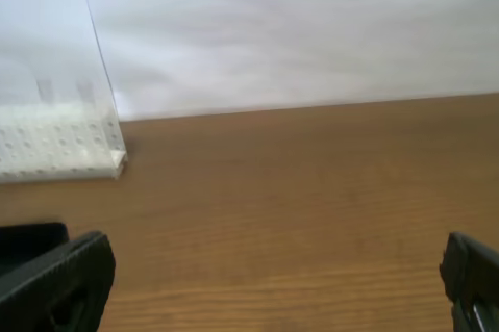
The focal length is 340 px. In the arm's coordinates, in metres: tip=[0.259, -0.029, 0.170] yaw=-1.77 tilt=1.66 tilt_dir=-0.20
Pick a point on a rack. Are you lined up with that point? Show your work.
Rack: pixel (44, 145)
Where the gripper would land if lowered straight down: below the image
Offset right in the image ~ -0.323 m
Offset up in the image ~ 0.284 m
Image right, in the arm's axes = (cos(yaw), sin(yaw)) = (cos(-1.77), sin(-1.77)) = (-0.198, -0.980)
Image up, in the arm's axes = (-sin(yaw), cos(yaw)) = (0.980, -0.198)
Move = offset right * image right + offset up * image up = -0.323 * (-0.198, -0.980) + 0.284 * (0.980, -0.198) = (0.342, 0.260) m
Target = tip + move = (0.259, -0.029) + (0.342, 0.260) = (0.601, 0.231) m
Distance to move = sqrt(0.342**2 + 0.260**2) = 0.430 m
Lined up (within 0.02 m)? 0.430 >= 0.02, so no
